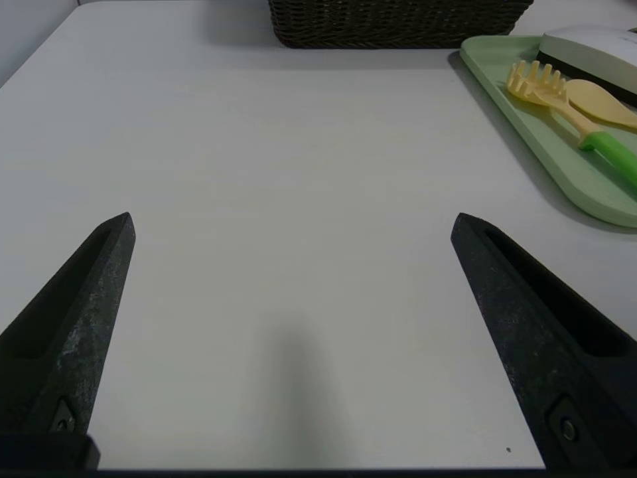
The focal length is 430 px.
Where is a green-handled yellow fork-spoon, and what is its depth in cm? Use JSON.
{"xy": [540, 90], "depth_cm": 33.7}
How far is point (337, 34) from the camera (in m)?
0.414
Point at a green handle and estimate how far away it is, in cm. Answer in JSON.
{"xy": [632, 166], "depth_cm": 26.8}
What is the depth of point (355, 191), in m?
0.276
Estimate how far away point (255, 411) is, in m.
0.181
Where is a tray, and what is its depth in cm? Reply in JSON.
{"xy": [593, 184], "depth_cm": 27.2}
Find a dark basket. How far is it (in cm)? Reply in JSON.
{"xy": [316, 24], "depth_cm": 40.4}
